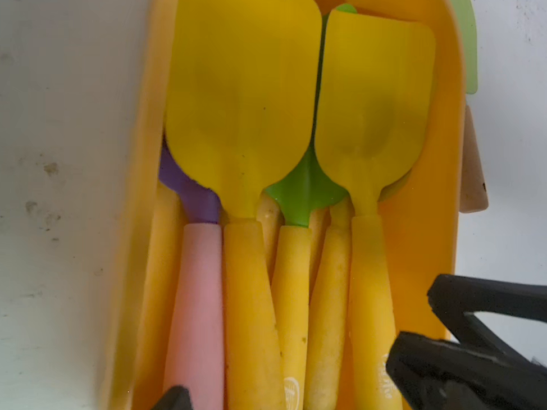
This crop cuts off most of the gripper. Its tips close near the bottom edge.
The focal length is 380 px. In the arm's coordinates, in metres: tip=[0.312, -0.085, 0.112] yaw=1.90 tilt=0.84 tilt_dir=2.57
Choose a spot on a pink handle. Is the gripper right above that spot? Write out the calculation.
Pink handle: at (197, 326)
Going straight down, the gripper lands at: (198, 323)
Gap right in the picture ≈ -0.001 m
Gap up in the picture ≈ -0.002 m
Picture right, in the arm's axes = (cos(yaw), sin(yaw)) = (cos(1.90), sin(1.90)) = (-0.323, 0.946)
Picture up, in the arm's axes = (-sin(yaw), cos(yaw)) = (-0.946, -0.323)
Move = gap right × picture right + gap up × picture up = -0.001 × (-0.323, 0.946) + (-0.002) × (-0.946, -0.323) = (0.002, 0.000) m
Goal = tip + move = (0.312, -0.085) + (0.002, 0.000) = (0.314, -0.085) m
Length of the move = √(0.002² + 0.000²) = 0.002 m
Lined up (within 0.02 m)? 0.002 < 0.02, so yes
